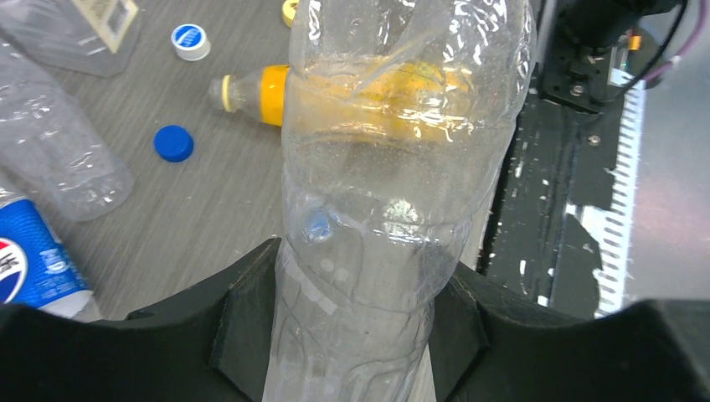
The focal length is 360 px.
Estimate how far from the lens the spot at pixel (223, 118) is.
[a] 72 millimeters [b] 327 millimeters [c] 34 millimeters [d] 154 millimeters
b

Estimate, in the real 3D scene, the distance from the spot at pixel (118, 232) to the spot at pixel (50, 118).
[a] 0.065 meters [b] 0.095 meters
b

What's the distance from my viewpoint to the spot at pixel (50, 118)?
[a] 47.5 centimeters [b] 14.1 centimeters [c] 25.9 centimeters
c

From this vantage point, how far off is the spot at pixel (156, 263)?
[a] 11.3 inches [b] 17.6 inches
a

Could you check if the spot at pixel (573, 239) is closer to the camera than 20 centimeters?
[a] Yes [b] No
b

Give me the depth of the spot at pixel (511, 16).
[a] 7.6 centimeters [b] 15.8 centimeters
a

